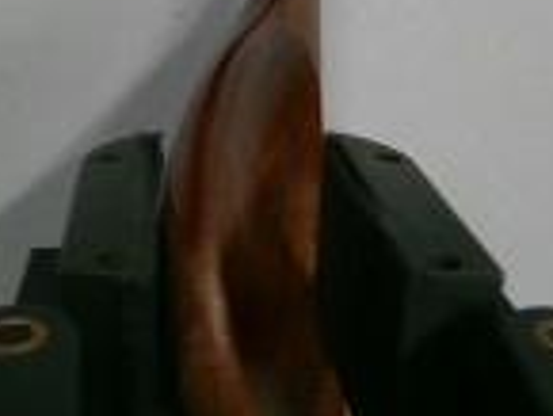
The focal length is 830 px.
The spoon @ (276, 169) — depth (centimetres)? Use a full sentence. The spoon @ (276, 169) has a depth from the camera of 9.5 centimetres.
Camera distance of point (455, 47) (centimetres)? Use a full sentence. The distance between the lens and point (455, 47) is 13.9 centimetres.
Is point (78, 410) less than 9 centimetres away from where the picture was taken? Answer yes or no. yes
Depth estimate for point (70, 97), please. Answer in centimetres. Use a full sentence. The camera sees point (70, 97) at a depth of 11.9 centimetres.
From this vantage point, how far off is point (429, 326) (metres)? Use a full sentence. Point (429, 326) lies at roughly 0.077 metres from the camera.
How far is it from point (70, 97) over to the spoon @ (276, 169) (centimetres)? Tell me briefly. Straight-line distance, point (70, 97) to the spoon @ (276, 169): 4.1 centimetres.
